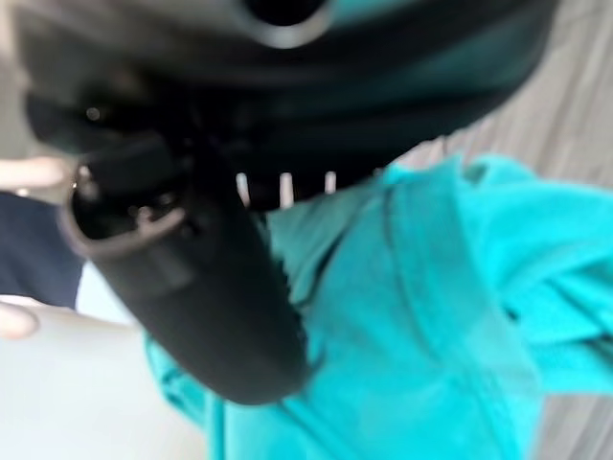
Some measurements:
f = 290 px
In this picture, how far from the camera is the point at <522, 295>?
115 millimetres.

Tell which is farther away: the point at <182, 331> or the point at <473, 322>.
The point at <473, 322>.

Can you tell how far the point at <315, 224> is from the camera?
114 millimetres.

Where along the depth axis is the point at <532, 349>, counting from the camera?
121 millimetres.

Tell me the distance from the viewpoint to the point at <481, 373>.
99 millimetres.

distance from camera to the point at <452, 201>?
112 millimetres.

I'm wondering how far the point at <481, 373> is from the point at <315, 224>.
78 millimetres.

